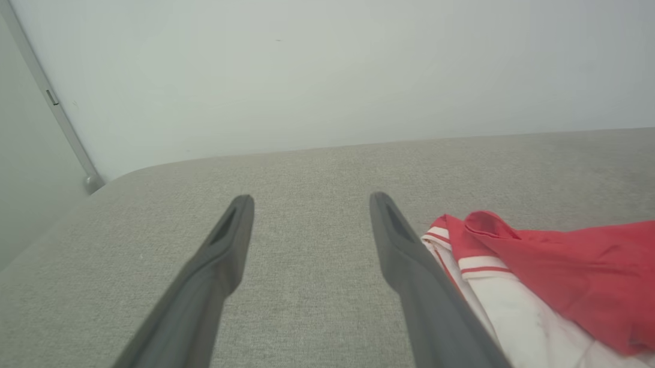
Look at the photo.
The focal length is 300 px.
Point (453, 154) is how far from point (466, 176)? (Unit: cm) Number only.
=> 7.0
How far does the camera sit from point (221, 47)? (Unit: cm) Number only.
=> 61.9
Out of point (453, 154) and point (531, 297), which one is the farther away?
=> point (453, 154)
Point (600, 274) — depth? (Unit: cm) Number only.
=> 16.8
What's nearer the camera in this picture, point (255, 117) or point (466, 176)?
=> point (466, 176)
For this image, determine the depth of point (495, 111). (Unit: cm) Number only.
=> 66.5
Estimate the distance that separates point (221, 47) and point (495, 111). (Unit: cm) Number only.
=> 62.7
